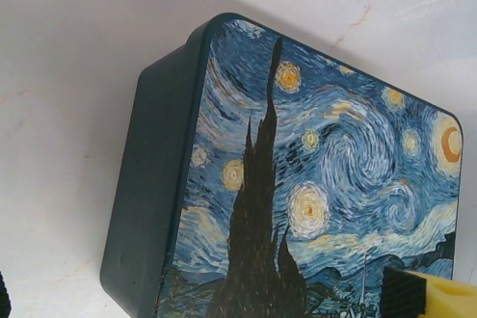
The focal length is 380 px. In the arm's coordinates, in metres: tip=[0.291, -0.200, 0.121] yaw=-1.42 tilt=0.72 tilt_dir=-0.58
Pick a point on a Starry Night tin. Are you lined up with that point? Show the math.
Starry Night tin: pixel (284, 175)
Going straight down, the gripper lands at: (83, 237)
Offset right in the picture ~ 0.058 m
Offset up in the picture ~ 0.029 m
Picture right, in the arm's axes = (cos(yaw), sin(yaw)) = (cos(-1.42), sin(-1.42)) = (0.150, -0.989)
Picture up, in the arm's axes = (-sin(yaw), cos(yaw)) = (0.989, 0.150)
Move = offset right * picture right + offset up * picture up = 0.058 * (0.150, -0.989) + 0.029 * (0.989, 0.150) = (0.037, -0.053) m
New position = tip + move = (0.291, -0.200) + (0.037, -0.053) = (0.328, -0.253) m
Distance to move = sqrt(0.037**2 + (-0.053)**2) = 0.065 m
Lined up (within 0.02 m)? 0.065 >= 0.02, so no
